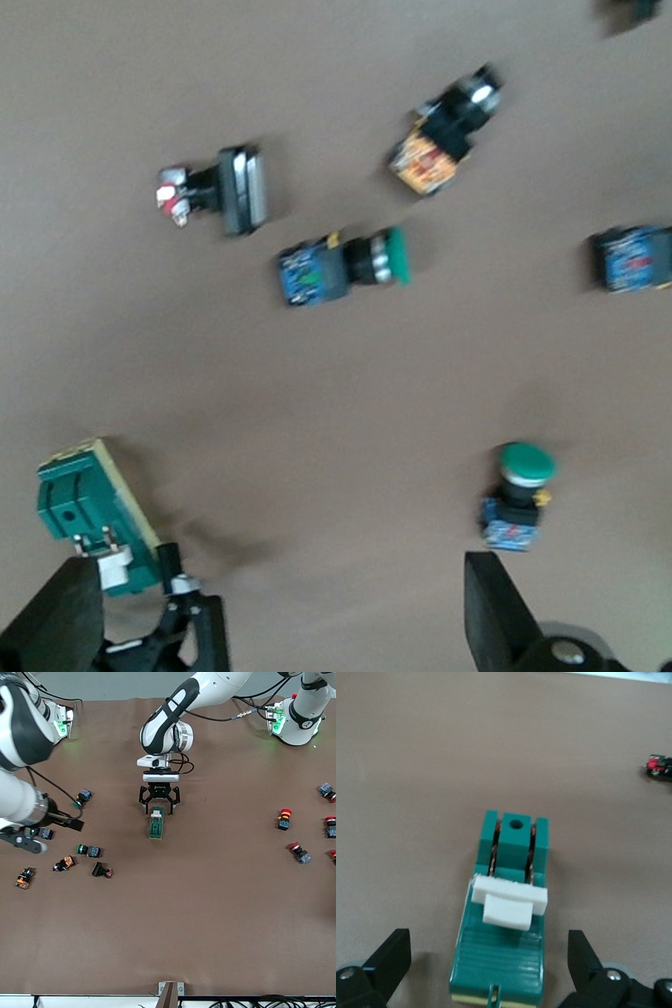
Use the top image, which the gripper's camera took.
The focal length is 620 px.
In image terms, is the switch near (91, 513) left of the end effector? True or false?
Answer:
true
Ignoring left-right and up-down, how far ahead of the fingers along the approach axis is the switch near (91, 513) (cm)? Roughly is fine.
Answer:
25 centimeters in the pointing direction.
